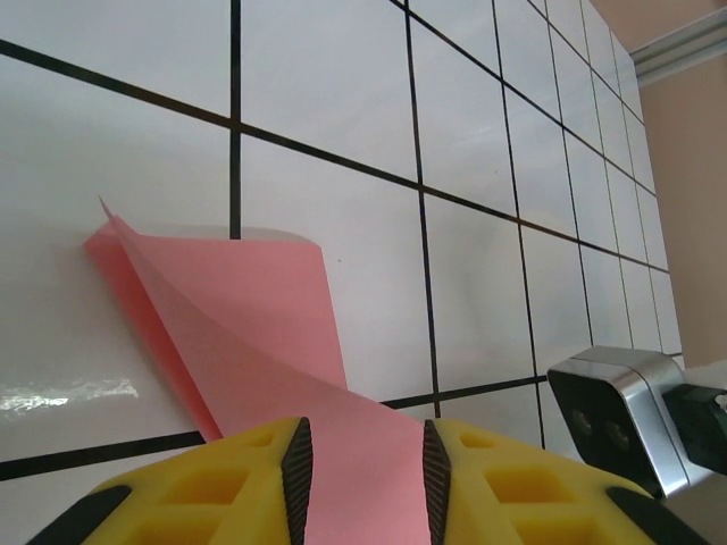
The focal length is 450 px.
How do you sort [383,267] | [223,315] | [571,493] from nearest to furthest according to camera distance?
1. [571,493]
2. [223,315]
3. [383,267]

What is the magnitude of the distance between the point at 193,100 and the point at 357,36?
97mm

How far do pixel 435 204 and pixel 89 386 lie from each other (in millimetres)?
169

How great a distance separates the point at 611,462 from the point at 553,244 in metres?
0.198

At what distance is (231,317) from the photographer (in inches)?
5.53

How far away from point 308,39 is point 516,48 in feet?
0.706

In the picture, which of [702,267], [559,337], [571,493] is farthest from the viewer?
[702,267]

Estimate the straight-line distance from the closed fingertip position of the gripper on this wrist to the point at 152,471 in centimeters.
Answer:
4.2

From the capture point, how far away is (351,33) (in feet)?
0.665

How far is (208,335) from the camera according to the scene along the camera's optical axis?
134 millimetres

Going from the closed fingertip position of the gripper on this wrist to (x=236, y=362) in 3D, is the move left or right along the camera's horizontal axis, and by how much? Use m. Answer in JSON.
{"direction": "left", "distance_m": 0.040}

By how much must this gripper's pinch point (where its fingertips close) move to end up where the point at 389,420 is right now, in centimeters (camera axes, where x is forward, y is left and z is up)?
(8.7, -1.0, -2.4)

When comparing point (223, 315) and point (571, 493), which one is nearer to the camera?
point (571, 493)

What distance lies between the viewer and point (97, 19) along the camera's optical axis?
4.97 inches

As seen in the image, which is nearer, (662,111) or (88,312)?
(88,312)

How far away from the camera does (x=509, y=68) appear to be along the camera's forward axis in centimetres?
31.8

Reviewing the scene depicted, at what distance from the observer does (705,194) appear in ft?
1.988

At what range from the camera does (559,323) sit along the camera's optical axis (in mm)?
307

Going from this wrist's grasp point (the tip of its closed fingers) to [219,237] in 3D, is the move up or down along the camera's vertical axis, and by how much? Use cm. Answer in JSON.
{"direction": "up", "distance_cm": 4.6}

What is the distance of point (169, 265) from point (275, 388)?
0.052 meters

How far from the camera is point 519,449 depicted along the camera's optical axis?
75 millimetres

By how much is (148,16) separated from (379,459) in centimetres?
17.2

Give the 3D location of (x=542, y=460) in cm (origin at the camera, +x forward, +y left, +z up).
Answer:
(7.1, -2.9, -3.0)

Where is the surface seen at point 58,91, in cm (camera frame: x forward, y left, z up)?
(11.7, 7.9, 4.8)

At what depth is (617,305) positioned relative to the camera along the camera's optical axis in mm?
399

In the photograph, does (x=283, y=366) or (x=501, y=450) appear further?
(x=283, y=366)

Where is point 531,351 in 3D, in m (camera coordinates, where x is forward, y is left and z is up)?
(0.273, -0.104, -0.047)
